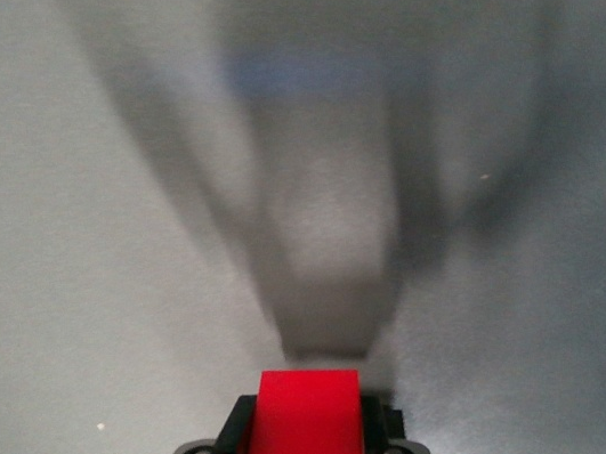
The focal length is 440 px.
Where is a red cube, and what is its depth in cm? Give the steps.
Location: (306, 447)
Edge pixels: (250, 442), (362, 441)
Span in the image = sqrt((362 - 250)^2 + (442 - 441)^2) = 112 px
Actual span: about 3.4 cm
Depth = focal length * actual span / span in the image = 440 * 3.4 / 112 = 13.4 cm
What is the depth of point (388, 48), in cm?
11.1
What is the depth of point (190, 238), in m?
0.148
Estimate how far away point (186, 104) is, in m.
0.120
